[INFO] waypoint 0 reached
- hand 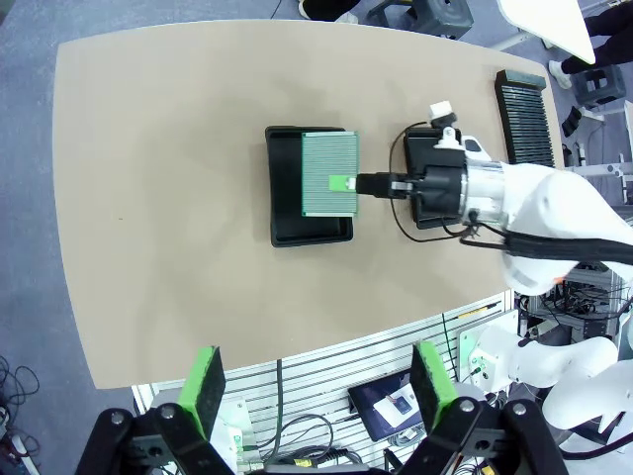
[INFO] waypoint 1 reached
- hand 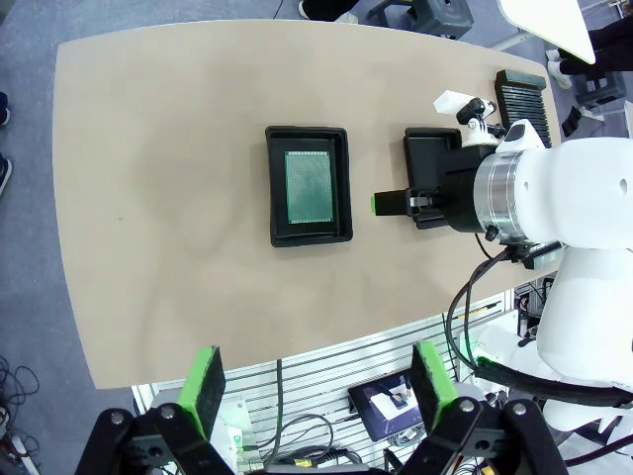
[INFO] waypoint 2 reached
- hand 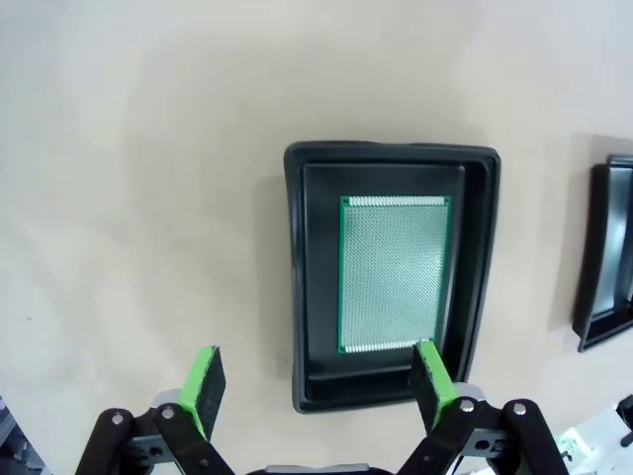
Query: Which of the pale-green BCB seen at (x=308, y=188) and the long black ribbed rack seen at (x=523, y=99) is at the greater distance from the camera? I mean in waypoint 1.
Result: the long black ribbed rack
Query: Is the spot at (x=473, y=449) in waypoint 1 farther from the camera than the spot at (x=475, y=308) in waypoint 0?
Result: nope
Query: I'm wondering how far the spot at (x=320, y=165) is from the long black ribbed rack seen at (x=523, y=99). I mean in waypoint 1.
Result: 22.6 inches
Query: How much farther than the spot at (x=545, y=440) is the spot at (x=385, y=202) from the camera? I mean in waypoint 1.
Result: 13.3 inches
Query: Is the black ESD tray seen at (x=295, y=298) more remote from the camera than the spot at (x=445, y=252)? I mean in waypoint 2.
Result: nope
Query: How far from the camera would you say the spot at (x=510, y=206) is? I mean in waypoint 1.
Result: 10.6 inches
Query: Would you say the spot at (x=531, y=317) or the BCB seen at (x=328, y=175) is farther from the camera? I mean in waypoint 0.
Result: the spot at (x=531, y=317)
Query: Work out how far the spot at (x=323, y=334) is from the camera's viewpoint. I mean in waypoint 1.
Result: 24.3 inches
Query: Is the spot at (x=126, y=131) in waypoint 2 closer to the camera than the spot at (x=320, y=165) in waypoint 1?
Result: yep
